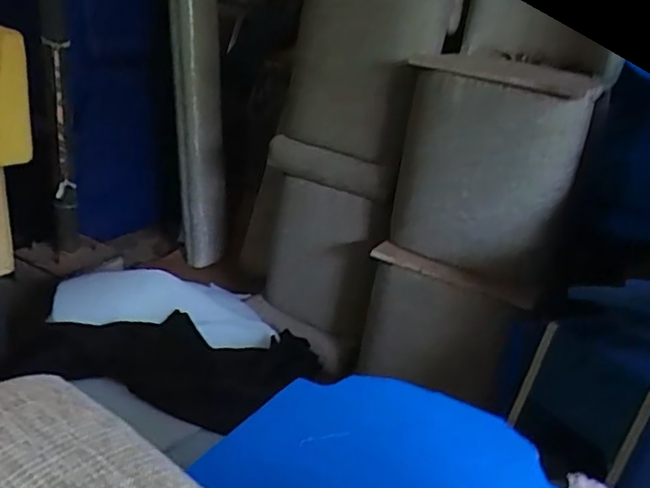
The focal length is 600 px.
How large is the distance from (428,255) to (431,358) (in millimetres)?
343

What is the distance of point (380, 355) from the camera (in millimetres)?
1855

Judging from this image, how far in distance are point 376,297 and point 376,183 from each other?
34.7 cm

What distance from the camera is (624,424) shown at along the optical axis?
1.314 meters

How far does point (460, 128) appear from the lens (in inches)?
56.41

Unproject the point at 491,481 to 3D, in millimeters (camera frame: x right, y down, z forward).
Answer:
(250, 358, 905)

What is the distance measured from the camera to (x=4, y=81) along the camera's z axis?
4.799 feet

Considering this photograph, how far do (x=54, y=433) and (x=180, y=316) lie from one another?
151.7 cm

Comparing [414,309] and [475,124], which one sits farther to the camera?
[414,309]

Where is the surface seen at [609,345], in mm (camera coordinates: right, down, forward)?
(642, 229, 1358)

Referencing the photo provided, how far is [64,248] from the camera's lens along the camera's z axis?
233.3 cm

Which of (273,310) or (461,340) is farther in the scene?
(273,310)

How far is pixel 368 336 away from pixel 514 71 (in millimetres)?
876

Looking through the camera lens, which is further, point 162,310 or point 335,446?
point 162,310

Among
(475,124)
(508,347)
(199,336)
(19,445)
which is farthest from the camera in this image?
(199,336)

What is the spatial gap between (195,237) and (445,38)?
1.405 m

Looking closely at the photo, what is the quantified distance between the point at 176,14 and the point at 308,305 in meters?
1.304

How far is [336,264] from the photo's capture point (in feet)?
6.062

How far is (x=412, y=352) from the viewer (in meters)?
1.788

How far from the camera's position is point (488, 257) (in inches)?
60.31

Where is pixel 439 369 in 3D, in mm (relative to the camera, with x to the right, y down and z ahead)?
(333, 365, 1741)

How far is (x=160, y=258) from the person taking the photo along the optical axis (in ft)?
8.243

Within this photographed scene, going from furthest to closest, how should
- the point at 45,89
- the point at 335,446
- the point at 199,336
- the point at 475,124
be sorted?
the point at 45,89 → the point at 199,336 → the point at 475,124 → the point at 335,446
